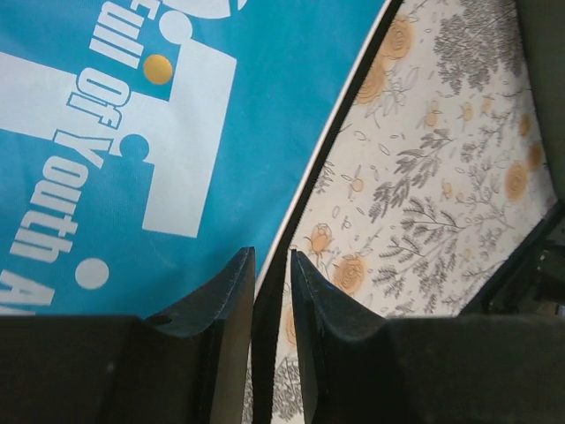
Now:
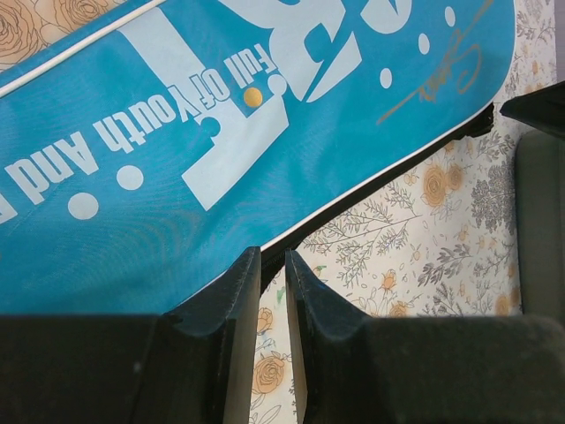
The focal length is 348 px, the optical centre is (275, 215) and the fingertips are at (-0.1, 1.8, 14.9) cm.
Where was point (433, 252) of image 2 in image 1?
[384, 166]
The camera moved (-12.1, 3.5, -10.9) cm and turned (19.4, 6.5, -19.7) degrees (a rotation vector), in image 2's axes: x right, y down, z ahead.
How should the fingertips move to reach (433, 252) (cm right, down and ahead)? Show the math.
In image 1: (384, 166)
Lens distortion: small
Without the rotation = (384, 166) rotated by (-19.4, -6.5, 19.7) degrees = (334, 316)
Shift in x = 334 − 433 = -99 px
Pixels from centre = 334 − 275 = 59 px
Depth = (focal length × move right − pixels from centre × move ahead) ÷ shift = (348 × (-12.1) − 59 × (-10.9)) ÷ (-99) = (-4210.8 − (-643.1)) ÷ (-99) = -3567.7 ÷ (-99) = 36.0 cm
Right of the camera = (x − centre x) × depth ÷ focal length = (433 − 275) × 36.0 ÷ 348 = 16.3 cm
Down from the camera = (y − centre y) × depth ÷ focal length = (252 − 215) × 36.0 ÷ 348 = 3.8 cm
Offset = (right, down, depth) − fingertips = (16.3, 3.8, 36.0) − (-0.1, 1.8, 14.9) = (16.4, 2.0, 21.1) cm
Between the fingers? no
